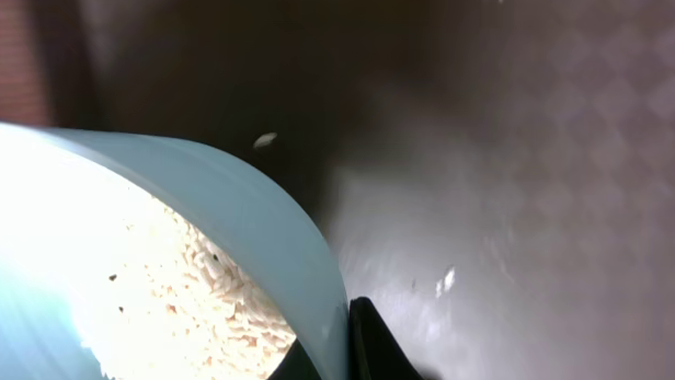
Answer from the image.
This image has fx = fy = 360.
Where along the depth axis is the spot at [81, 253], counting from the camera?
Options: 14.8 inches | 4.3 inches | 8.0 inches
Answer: 4.3 inches
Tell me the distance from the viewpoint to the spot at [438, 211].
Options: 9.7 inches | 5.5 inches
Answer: 5.5 inches
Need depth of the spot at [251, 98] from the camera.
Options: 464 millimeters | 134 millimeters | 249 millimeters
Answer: 134 millimeters
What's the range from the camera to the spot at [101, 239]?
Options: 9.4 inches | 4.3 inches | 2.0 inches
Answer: 4.3 inches
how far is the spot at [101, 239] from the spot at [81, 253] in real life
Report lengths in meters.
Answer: 0.008 meters
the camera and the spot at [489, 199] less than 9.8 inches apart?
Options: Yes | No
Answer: Yes
